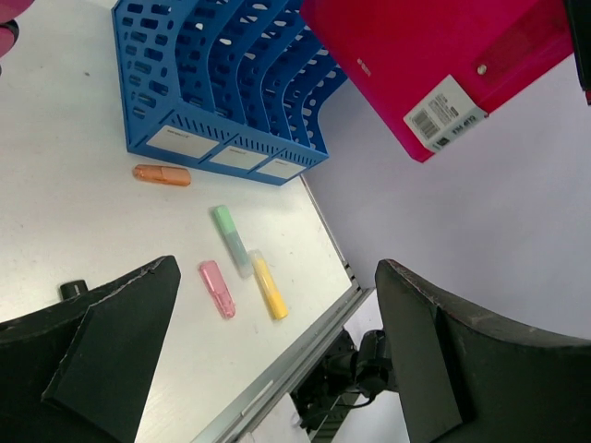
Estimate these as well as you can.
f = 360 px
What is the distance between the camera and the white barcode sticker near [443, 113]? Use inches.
15.0 inches
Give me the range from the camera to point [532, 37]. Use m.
0.310 meters
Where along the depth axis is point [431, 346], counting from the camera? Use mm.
91 millimeters
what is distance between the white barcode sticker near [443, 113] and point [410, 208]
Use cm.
41.2 centimeters
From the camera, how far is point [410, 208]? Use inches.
30.5 inches
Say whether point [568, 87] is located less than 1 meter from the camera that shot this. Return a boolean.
True
